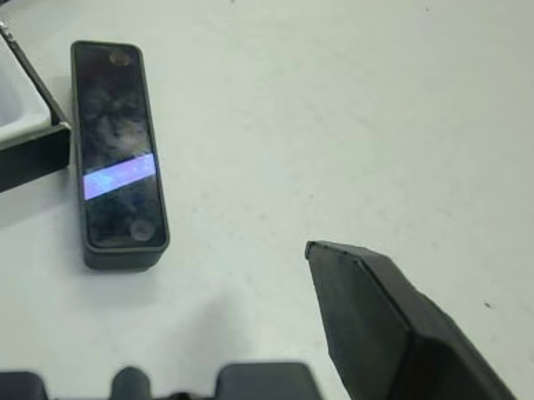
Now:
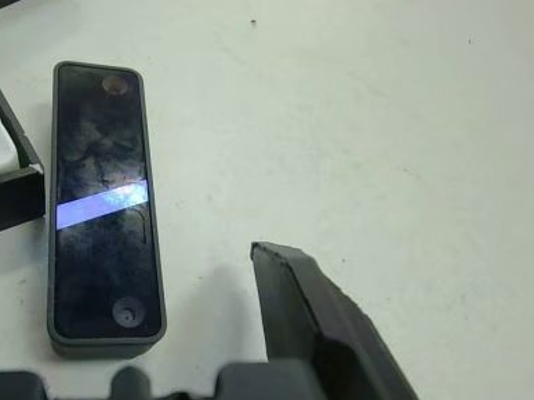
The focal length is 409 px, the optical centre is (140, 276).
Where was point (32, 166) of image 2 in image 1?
[62, 123]
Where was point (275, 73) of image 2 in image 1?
[252, 44]
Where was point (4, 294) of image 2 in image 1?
[44, 226]
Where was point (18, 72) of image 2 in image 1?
[36, 51]
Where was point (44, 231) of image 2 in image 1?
[70, 177]
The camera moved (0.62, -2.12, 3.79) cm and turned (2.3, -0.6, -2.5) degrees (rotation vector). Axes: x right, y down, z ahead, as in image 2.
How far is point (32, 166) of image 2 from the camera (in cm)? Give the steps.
Same point in image 1: (62, 123)
Lens distortion: small
With the camera's turn undone = (62, 123) rotated by (-2.3, 0.6, 2.5) degrees = (74, 139)
Disparity in x = 74 - 32 = 42 px
Pixels from centre = 74 - 140 = -66 px
Depth = (focal length × move right - pixels from centre × move ahead) / disparity = (409 × 0.62 - (-66) × 3.79) / 42 = (253.58 - (-250.14)) / 42 = 503.72 / 42 = 12.0 cm
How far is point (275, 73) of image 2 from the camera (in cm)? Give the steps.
Same point in image 1: (252, 44)
Lens distortion: small
With the camera's turn undone = (252, 44) rotated by (-2.3, 0.6, 2.5) degrees = (264, 70)
Disparity in x = 264 - 275 = -11 px
Pixels from centre = 264 - 140 = 124 px
Depth = (focal length × move right - pixels from centre × move ahead) / disparity = (409 × 0.62 - 124 × 3.79) / (-11) = (253.58 - 469.96) / (-11) = -216.38 / (-11) = 19.7 cm
